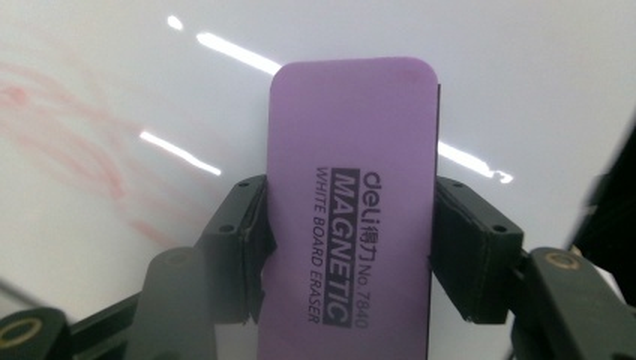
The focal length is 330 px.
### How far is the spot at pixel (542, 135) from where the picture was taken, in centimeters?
Around 12 centimeters.

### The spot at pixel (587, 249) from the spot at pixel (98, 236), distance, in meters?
I get 0.19 meters.

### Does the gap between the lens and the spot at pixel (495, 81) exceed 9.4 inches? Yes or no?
No

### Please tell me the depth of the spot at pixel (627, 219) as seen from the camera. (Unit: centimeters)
Depth: 12 centimeters.

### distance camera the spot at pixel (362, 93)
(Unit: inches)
It's about 3 inches away.

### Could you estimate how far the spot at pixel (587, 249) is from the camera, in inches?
Looks like 5 inches.

